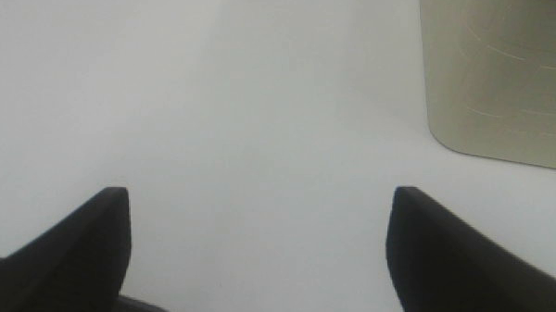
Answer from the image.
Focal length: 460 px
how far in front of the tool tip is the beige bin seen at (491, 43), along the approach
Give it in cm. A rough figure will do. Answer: The approach-axis offset between the TCP and the beige bin seen at (491, 43) is 16cm.
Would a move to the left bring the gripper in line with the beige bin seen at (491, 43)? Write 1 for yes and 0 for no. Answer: 0
